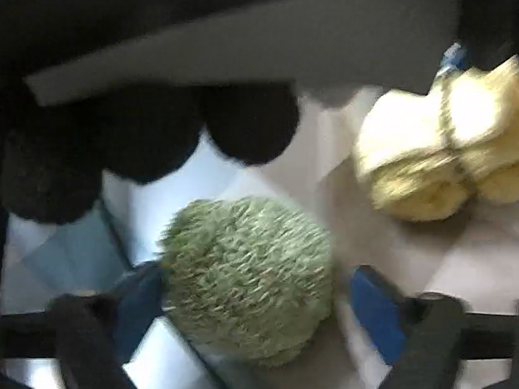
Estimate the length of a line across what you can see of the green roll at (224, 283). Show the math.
Physical size ≈ 4.7 cm
Endpoints: (165, 288), (333, 275)
Size in the image = sqrt((333 - 165)^2 + (288 - 275)^2) = 169 px
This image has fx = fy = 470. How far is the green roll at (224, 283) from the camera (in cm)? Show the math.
Distance = focal length * physical size / size in the image = 470 * 4.7 / 169 = 13.1 cm
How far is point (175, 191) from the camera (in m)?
0.226
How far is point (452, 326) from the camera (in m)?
0.078
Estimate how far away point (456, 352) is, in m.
0.072
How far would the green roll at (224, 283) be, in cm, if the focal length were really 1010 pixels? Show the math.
Distance = focal length * physical size / size in the image = 1010 * 4.7 / 169 = 28.1 cm
